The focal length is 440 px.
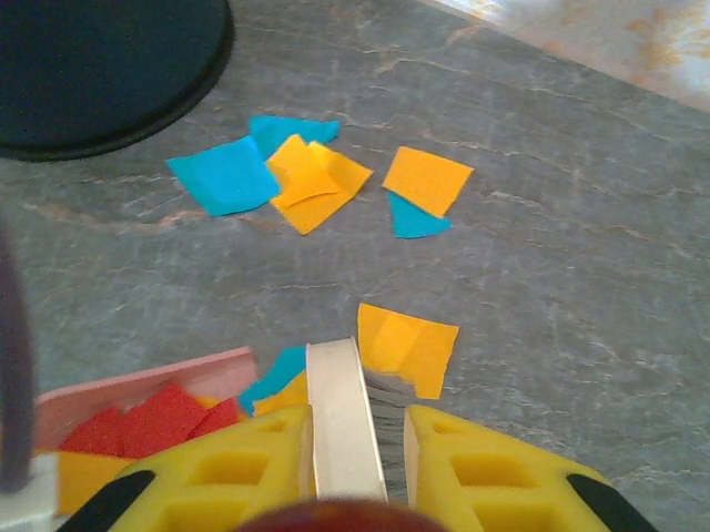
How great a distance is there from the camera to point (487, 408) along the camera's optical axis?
0.24 meters

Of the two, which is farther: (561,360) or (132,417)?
(561,360)

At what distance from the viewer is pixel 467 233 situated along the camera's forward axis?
284 mm

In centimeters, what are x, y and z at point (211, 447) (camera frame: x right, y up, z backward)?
(-2.5, -3.1, -7.2)

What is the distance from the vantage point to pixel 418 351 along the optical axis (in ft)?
0.83

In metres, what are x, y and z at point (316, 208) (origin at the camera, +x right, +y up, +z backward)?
(-0.028, 0.035, -0.287)

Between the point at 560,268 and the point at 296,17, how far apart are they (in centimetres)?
29.0

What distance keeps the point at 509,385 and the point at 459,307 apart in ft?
0.17

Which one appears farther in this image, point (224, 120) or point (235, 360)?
point (224, 120)

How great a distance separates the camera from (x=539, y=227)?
0.29 m

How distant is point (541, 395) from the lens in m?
0.24

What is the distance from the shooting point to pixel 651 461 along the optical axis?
0.23 metres

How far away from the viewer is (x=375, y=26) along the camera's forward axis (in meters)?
0.36

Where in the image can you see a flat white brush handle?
[338, 405]

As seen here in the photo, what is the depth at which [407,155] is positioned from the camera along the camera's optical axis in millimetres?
307

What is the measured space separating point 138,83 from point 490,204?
0.24m

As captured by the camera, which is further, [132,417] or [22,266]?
[22,266]

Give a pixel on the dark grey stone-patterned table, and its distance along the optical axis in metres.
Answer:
(555, 277), 0.274 metres

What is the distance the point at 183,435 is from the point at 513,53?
1.188ft
